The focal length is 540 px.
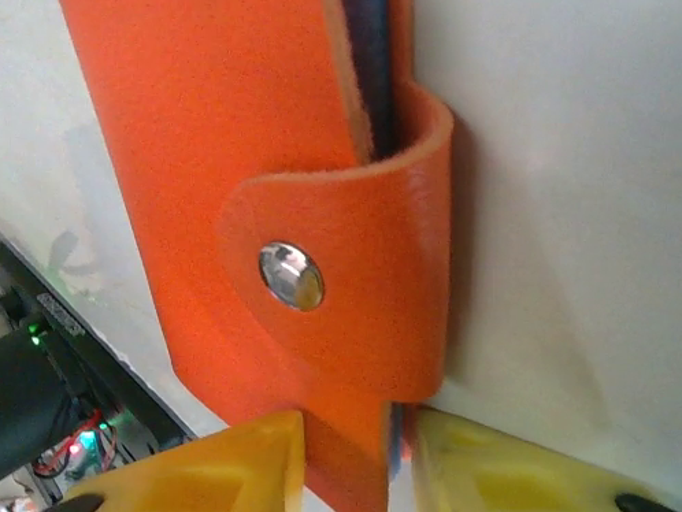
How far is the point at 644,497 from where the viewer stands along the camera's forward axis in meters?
0.07

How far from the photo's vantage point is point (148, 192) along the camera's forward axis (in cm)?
9.3

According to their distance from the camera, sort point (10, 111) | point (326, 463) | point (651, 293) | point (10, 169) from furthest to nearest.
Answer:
1. point (10, 169)
2. point (10, 111)
3. point (326, 463)
4. point (651, 293)

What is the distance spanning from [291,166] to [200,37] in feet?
0.06

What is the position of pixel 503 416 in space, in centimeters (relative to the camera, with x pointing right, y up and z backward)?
(2.4, -2.3, -7.8)

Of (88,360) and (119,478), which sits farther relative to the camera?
(88,360)

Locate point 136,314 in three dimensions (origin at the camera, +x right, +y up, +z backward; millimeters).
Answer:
(-72, -20, -190)

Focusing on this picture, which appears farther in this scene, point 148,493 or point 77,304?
point 77,304

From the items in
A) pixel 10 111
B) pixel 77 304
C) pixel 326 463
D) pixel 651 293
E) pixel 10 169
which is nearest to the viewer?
pixel 651 293

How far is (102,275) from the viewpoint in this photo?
0.20 metres

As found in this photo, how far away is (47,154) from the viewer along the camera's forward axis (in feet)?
0.60

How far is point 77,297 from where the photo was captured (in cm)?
24.6

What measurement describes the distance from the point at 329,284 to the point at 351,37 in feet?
0.09

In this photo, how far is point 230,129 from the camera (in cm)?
6.8

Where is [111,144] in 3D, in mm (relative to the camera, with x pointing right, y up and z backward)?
(-41, 20, -96)

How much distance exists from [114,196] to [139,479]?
0.341ft

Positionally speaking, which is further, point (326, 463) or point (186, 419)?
point (186, 419)

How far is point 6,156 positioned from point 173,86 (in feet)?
0.63

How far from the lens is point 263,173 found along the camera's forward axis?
6.8cm

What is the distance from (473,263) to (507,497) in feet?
0.11

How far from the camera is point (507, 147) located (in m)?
0.06

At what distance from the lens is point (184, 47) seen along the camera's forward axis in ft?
0.22
